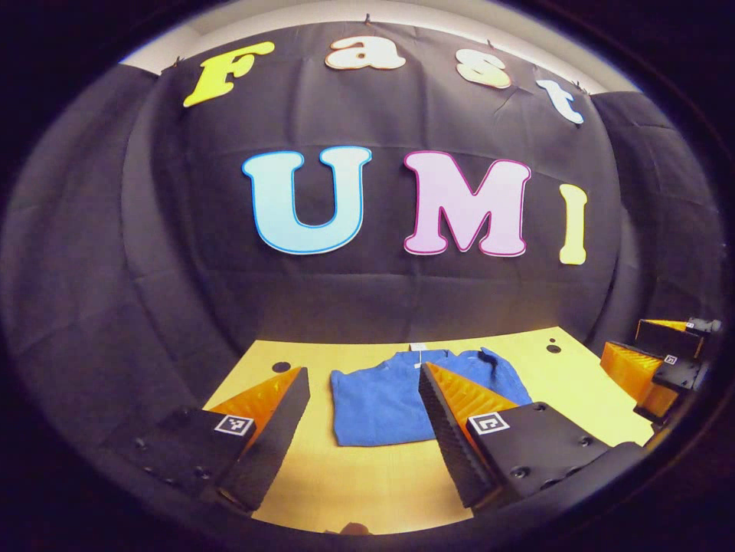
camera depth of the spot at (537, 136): 21in
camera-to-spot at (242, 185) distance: 21in
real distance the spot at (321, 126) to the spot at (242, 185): 11in
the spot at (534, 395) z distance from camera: 17in
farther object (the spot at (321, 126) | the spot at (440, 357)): the spot at (440, 357)
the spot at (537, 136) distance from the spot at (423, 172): 18in
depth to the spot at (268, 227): 23in
